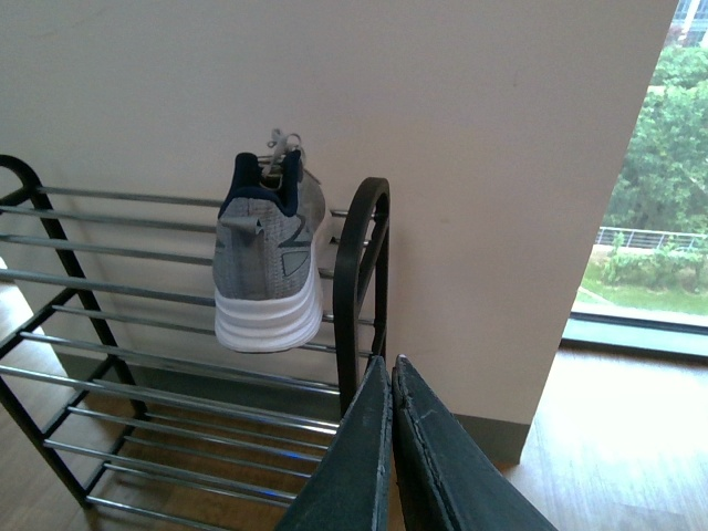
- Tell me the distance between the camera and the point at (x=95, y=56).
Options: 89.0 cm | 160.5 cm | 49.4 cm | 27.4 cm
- 49.4 cm
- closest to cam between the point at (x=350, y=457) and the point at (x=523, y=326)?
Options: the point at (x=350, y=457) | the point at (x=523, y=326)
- the point at (x=350, y=457)
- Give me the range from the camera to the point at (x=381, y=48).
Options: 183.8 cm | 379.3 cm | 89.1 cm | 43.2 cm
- 43.2 cm
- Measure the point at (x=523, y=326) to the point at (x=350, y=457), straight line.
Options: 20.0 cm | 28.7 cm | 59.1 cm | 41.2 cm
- 59.1 cm
